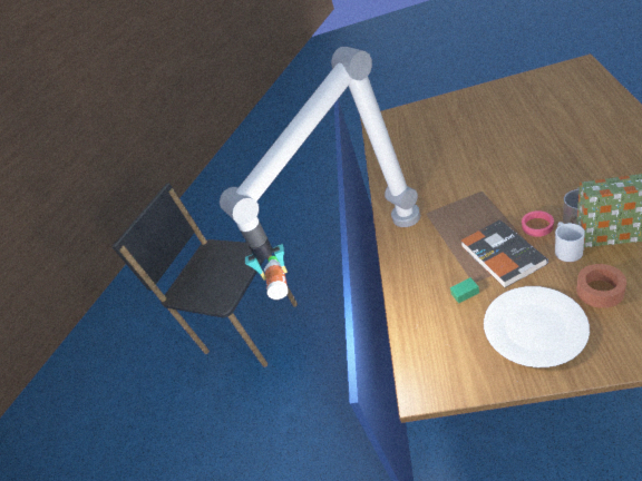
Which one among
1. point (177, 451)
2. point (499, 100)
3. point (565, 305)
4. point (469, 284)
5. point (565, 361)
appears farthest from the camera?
point (177, 451)

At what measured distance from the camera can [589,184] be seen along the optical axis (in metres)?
1.33

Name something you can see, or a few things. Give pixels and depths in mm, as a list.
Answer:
- plate (536, 326): 1295 mm
- mug (568, 247): 1375 mm
- book (504, 253): 1471 mm
- block (465, 290): 1412 mm

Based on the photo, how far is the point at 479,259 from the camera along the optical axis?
1.49 metres

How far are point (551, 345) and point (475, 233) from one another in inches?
17.49

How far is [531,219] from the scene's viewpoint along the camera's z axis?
5.149 feet

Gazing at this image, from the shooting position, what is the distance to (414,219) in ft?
5.57

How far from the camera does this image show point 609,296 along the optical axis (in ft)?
4.08

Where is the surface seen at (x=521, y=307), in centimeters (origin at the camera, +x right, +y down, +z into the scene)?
(55.8, 18.8, 134.9)

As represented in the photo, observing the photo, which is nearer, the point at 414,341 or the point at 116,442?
the point at 414,341

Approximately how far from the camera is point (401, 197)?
162.6 cm

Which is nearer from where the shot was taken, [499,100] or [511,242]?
[511,242]

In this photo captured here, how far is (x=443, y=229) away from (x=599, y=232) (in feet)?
1.53

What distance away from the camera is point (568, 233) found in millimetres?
1427

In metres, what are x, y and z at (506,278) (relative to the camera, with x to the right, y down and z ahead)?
(0.538, 0.111, 1.403)

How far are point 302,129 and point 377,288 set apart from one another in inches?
39.43

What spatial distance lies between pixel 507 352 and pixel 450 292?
0.25m

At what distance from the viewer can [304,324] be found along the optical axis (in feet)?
8.43
